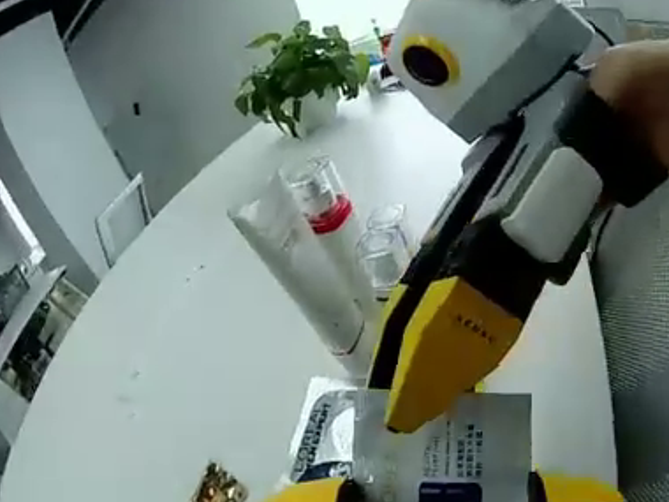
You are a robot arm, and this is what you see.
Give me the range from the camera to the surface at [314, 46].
948 millimetres, roughly.
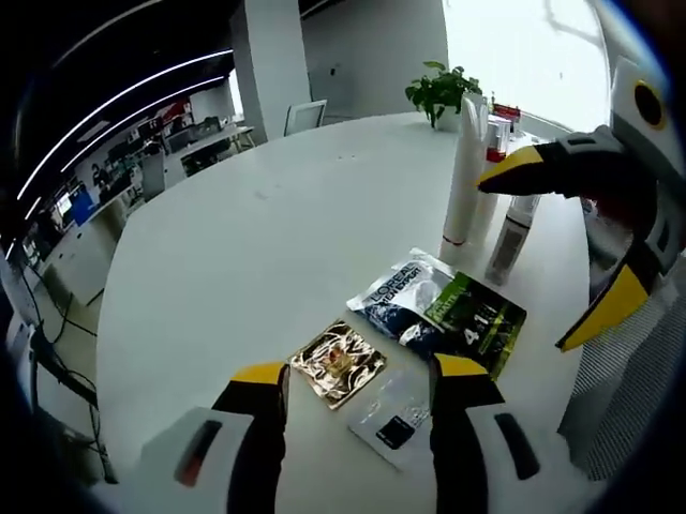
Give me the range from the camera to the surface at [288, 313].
226 millimetres, roughly.
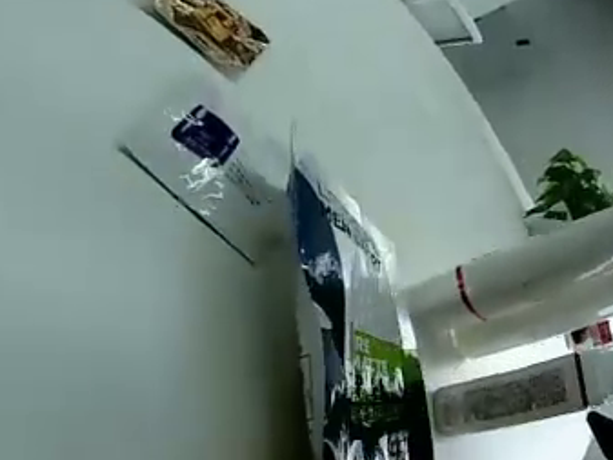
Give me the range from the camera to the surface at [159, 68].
138 millimetres, roughly.
